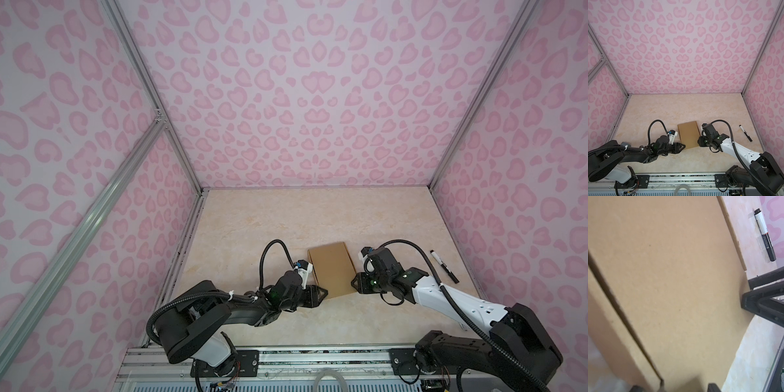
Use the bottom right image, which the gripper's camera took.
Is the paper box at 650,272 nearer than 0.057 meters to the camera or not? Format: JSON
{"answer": false}
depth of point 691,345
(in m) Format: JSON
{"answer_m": 0.097}
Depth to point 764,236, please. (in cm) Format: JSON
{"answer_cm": 46.9}
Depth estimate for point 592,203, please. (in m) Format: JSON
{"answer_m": 0.065}
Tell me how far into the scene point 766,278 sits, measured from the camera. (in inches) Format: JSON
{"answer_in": 7.1}
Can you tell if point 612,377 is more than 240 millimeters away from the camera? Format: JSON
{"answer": false}
